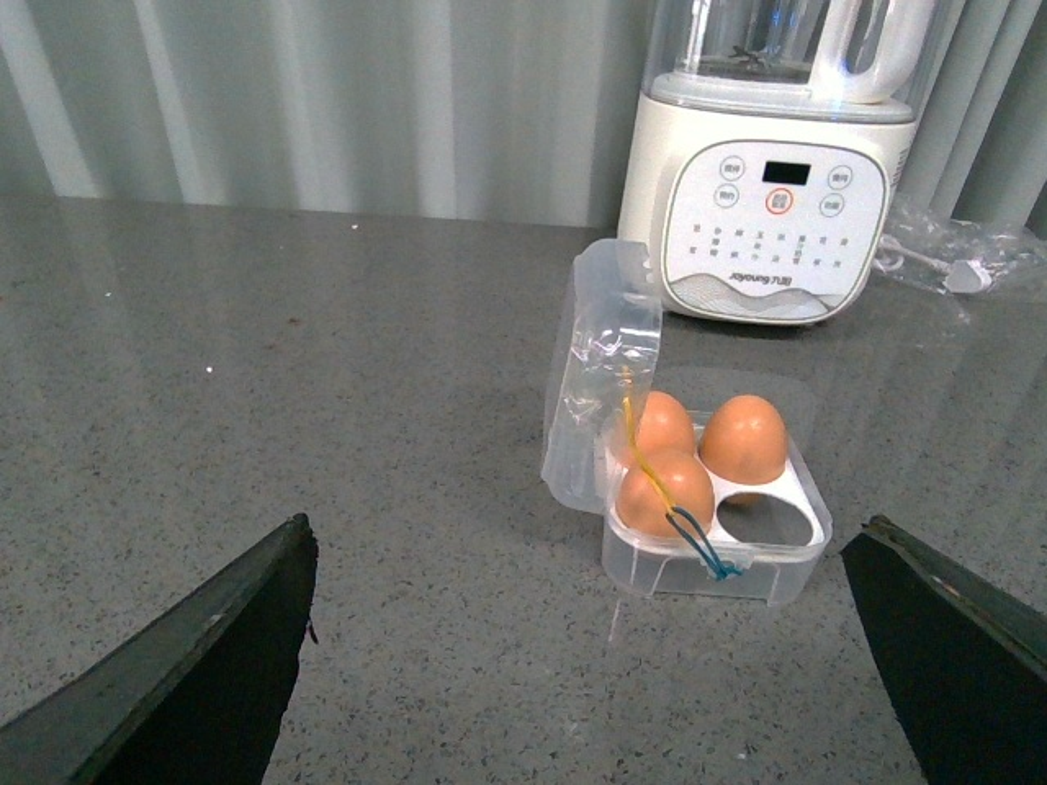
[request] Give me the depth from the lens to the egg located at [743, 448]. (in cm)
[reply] That's 31.0 centimetres.
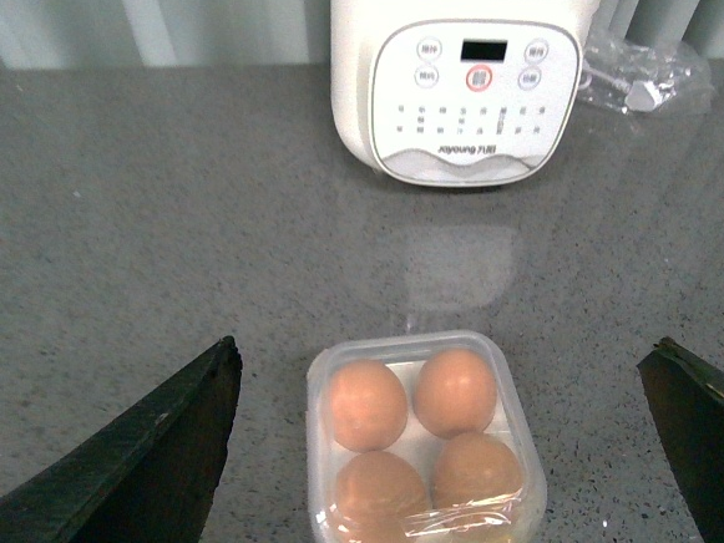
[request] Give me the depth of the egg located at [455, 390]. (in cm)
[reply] That's 23.3 centimetres.
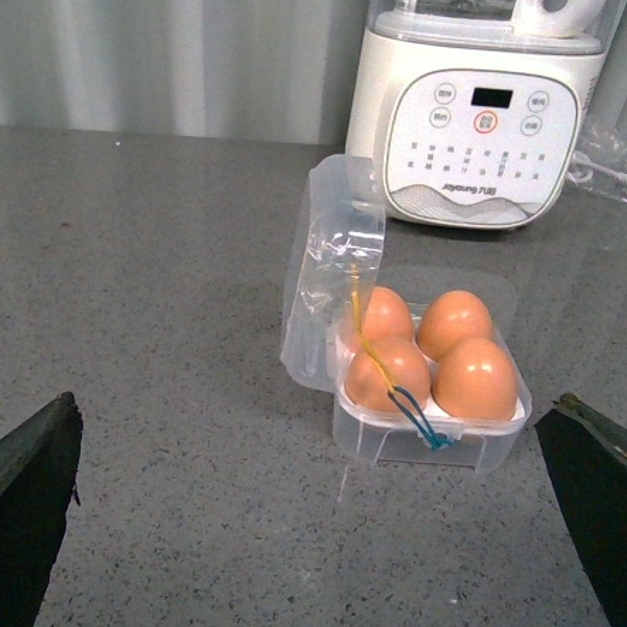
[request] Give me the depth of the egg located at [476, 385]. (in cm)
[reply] That's 27.3 centimetres.
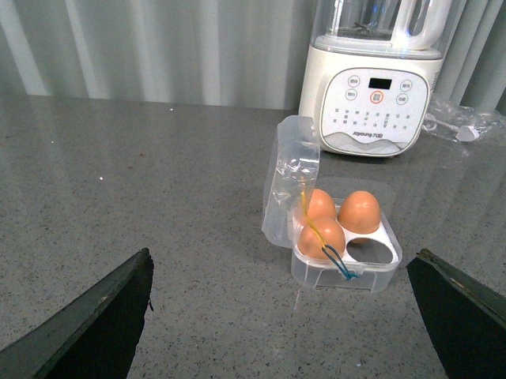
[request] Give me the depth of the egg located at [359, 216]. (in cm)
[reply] That's 31.0 centimetres.
